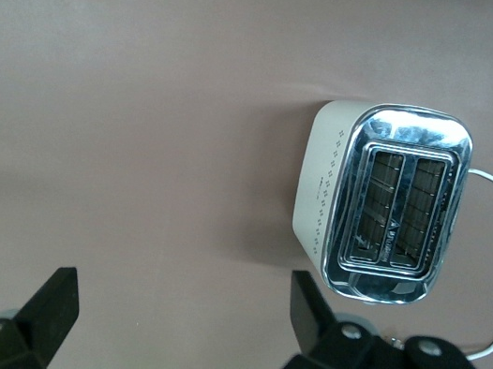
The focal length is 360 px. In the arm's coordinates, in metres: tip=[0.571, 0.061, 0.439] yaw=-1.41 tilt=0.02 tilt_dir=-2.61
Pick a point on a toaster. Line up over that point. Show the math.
Toaster: at (384, 168)
Spot straight below the gripper: (200, 146)
Error right in the picture ≈ 0.234 m
Error up in the picture ≈ -0.011 m
Picture right, in the arm's axes = (cos(yaw), sin(yaw)) = (cos(-1.41), sin(-1.41)) = (0.160, -0.987)
Picture up, in the arm's axes = (-sin(yaw), cos(yaw)) = (0.987, 0.160)
Move = error right · picture right + error up · picture up = 0.234 · (0.160, -0.987) + (-0.011) · (0.987, 0.160) = (0.027, -0.233) m
Goal = tip + move = (0.571, 0.061) + (0.027, -0.233) = (0.598, -0.172) m
Length of the move = √(0.027² + (-0.233)²) = 0.235 m
Already lined up (within 0.02 m)? 0.235 ≥ 0.02, so no
